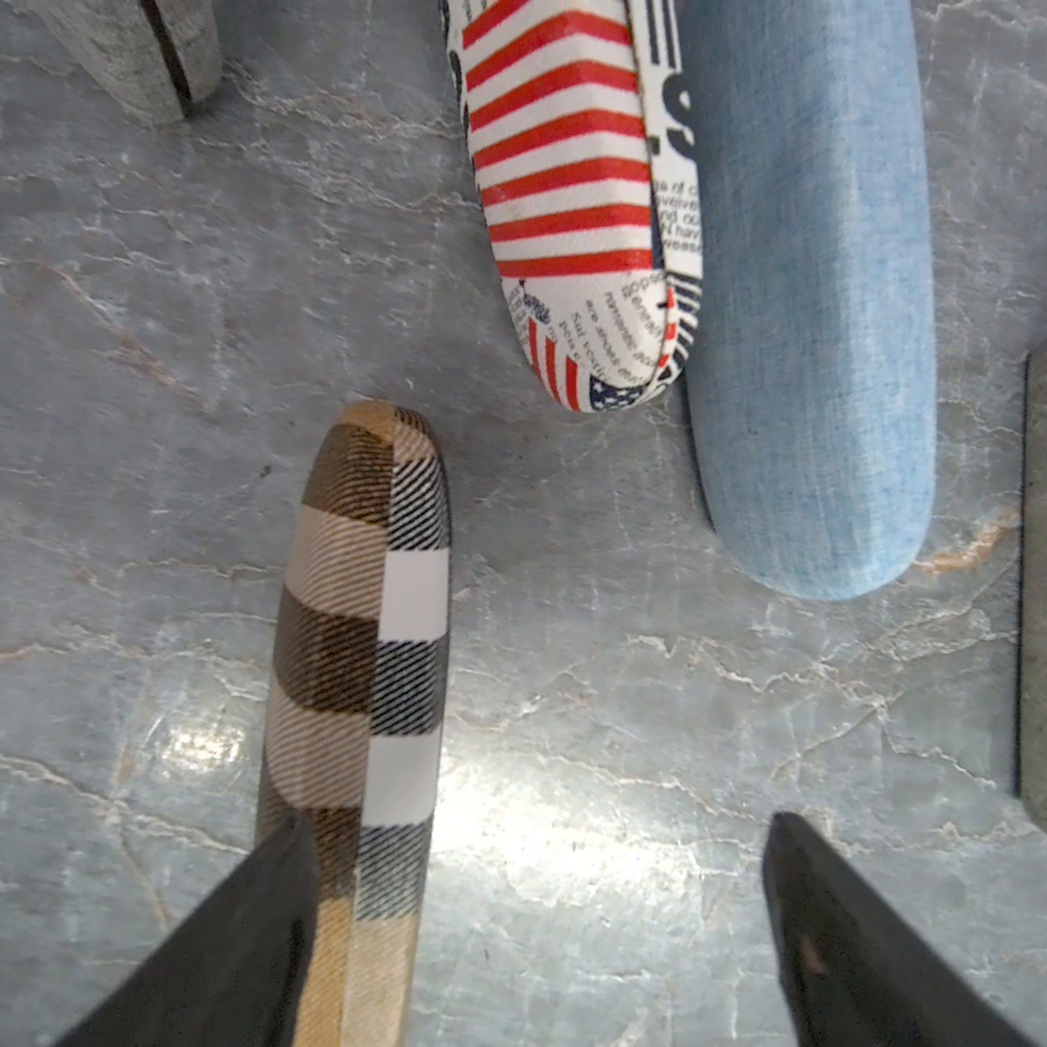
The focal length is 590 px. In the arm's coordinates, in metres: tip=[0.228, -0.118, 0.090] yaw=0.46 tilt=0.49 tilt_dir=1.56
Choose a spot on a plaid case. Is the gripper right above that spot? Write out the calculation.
Plaid case: pixel (361, 634)
Spot straight below the gripper: (461, 691)
Gap right in the image ≈ -0.026 m
Gap up in the image ≈ 0.029 m
Image right, in the arm's axes = (cos(yaw), sin(yaw)) = (cos(0.46), sin(0.46)) = (0.896, 0.444)
Image up, in the arm's axes = (-sin(yaw), cos(yaw)) = (-0.444, 0.896)
Move = gap right × image right + gap up × image up = -0.026 × (0.896, 0.444) + 0.029 × (-0.444, 0.896) = (-0.036, 0.014) m
Goal = tip + move = (0.228, -0.118) + (-0.036, 0.014) = (0.192, -0.104) m
Length of the move = √((-0.036)² + 0.014²) = 0.039 m
Lined up (within 0.02 m)? 0.039 ≥ 0.02, so no
